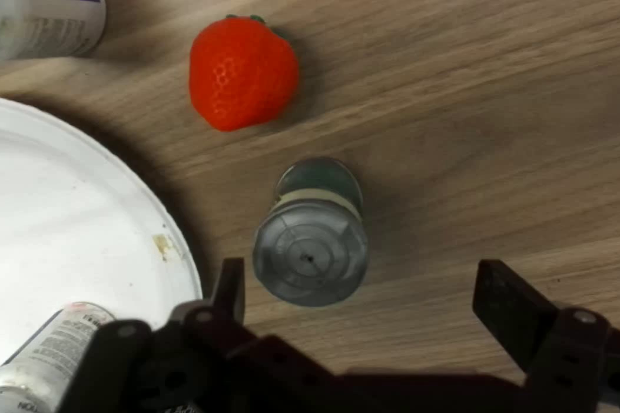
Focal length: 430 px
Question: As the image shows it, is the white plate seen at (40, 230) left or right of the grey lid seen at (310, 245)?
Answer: Left.

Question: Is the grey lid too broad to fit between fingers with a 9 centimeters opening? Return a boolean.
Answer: False

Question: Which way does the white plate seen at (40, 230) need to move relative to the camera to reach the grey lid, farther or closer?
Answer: Closer.

